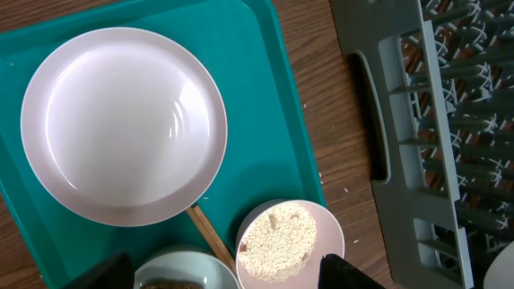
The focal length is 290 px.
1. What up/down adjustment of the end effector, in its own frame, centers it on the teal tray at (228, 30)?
Up by 0.062 m
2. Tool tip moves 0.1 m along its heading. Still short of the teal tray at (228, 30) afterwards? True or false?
True
